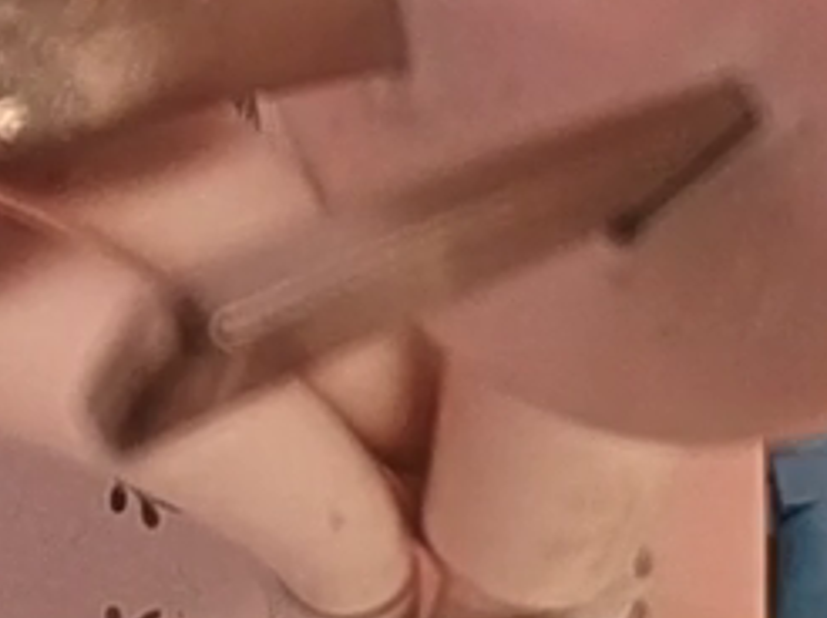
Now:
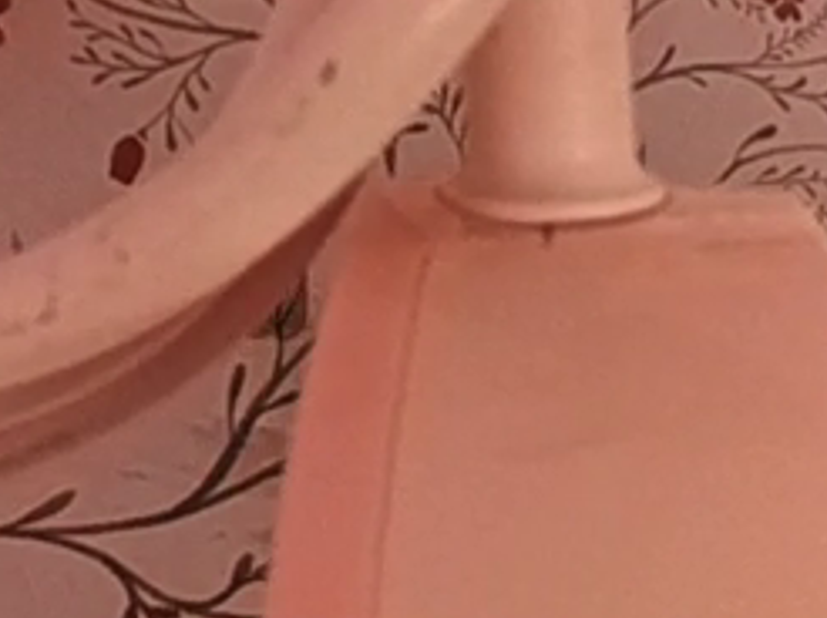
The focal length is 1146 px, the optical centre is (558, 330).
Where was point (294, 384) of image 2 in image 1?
hidden
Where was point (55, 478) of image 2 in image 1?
hidden
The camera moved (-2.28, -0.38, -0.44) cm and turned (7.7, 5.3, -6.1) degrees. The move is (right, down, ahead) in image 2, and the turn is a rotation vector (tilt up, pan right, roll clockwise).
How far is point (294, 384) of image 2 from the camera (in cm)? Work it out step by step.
Match in image 1: hidden, so can't triangulate
Depth by eye ≈ 18.6 cm
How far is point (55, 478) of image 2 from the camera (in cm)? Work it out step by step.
Match in image 1: hidden, so can't triangulate
Depth by eye ≈ 16.0 cm
